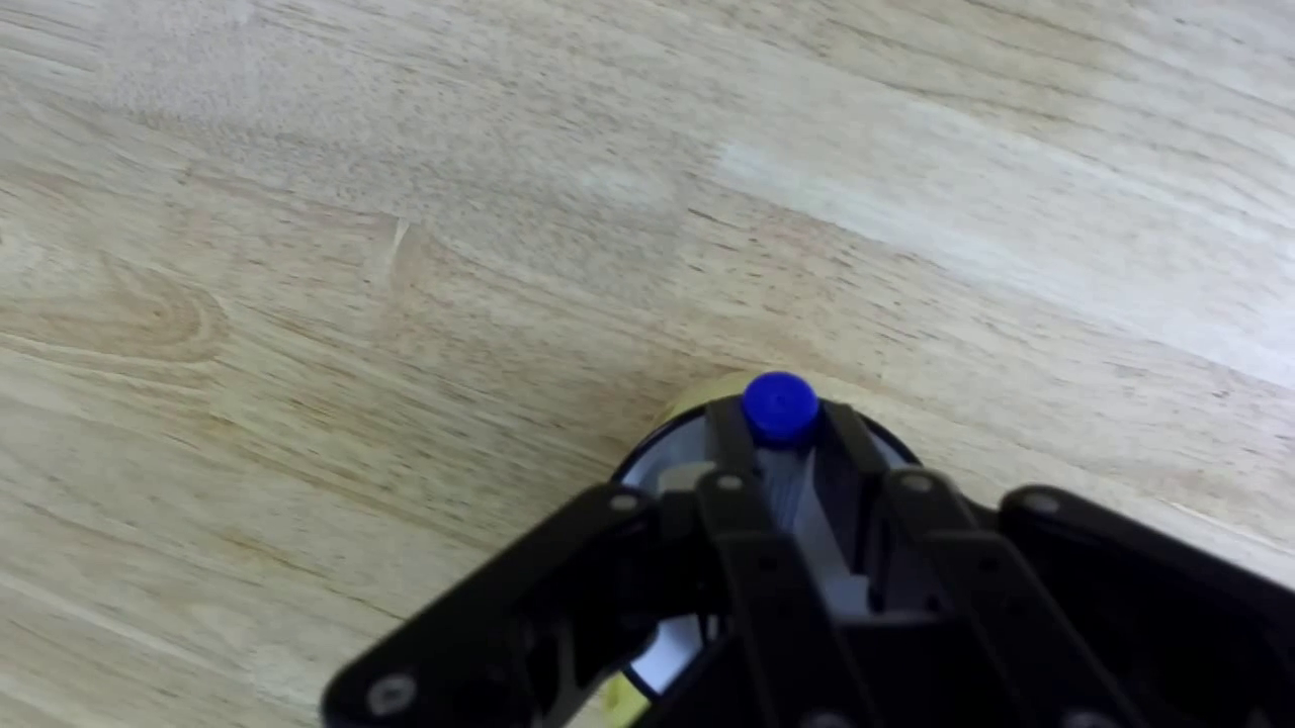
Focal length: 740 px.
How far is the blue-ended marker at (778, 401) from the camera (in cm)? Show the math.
True span ~ 1.8 cm
Opposite edges: (768, 373), (795, 444)
Span in the image = sqrt((795 - 768)**2 + (444 - 373)**2) = 76 px
Depth = focal length * true span / span in the image = 740 * 1.8 / 76 = 17.5 cm
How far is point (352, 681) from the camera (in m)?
0.084
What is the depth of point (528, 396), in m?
0.282
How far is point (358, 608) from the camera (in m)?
0.299
